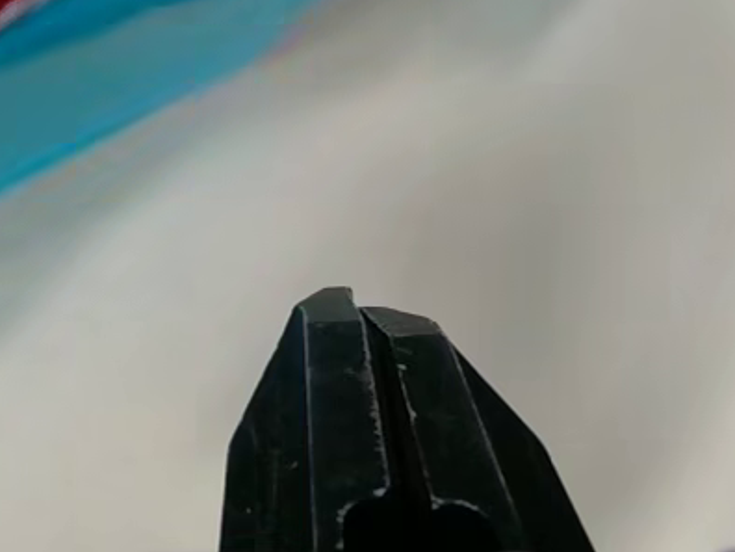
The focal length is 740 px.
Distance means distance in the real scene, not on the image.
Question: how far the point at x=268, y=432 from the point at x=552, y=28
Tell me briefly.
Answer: About 15.1 centimetres.

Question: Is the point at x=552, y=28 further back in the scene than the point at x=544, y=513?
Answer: yes

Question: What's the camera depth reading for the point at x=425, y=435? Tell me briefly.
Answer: Roughly 6.8 centimetres from the viewpoint.

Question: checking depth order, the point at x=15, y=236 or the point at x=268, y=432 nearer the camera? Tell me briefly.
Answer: The closer one is the point at x=268, y=432.

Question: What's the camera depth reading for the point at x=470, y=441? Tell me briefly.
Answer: It's about 6.8 centimetres away.

